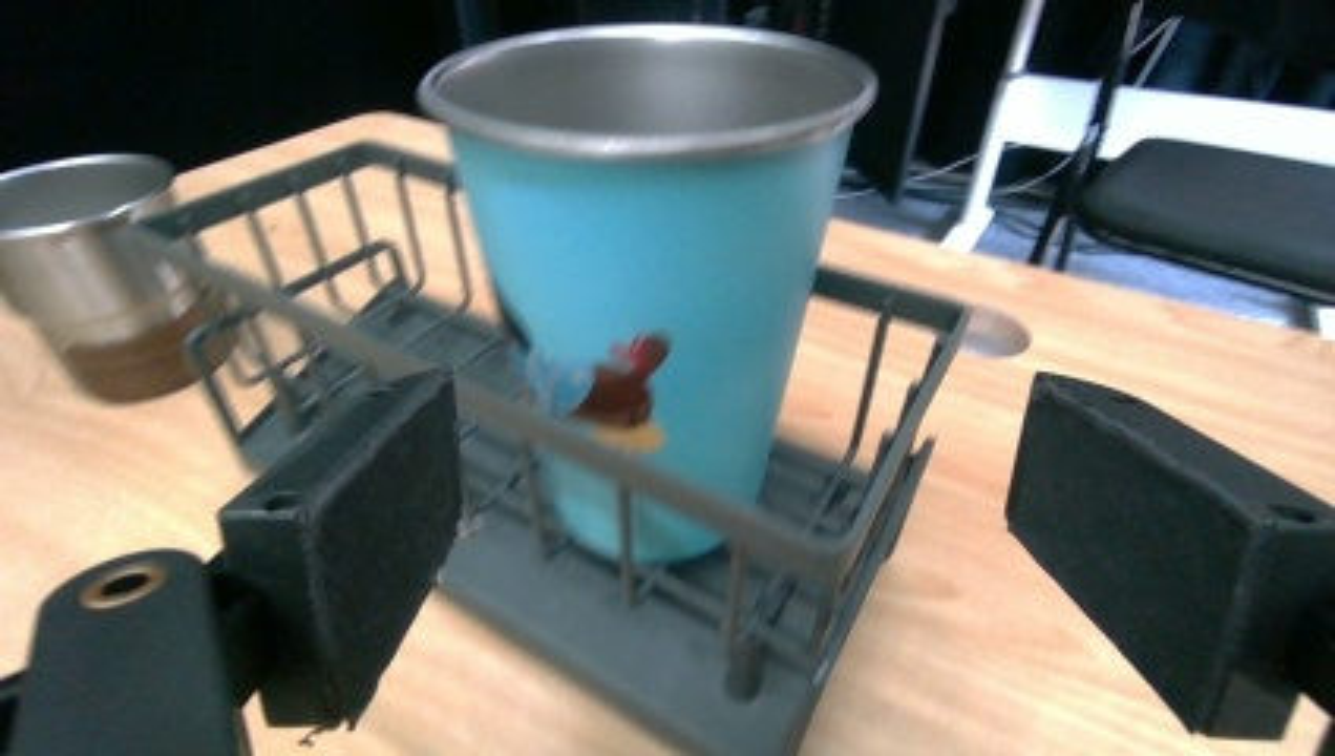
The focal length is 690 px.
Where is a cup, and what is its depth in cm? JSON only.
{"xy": [678, 294], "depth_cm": 12.0}
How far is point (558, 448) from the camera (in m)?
0.139
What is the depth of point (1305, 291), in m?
0.775
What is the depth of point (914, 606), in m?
0.220
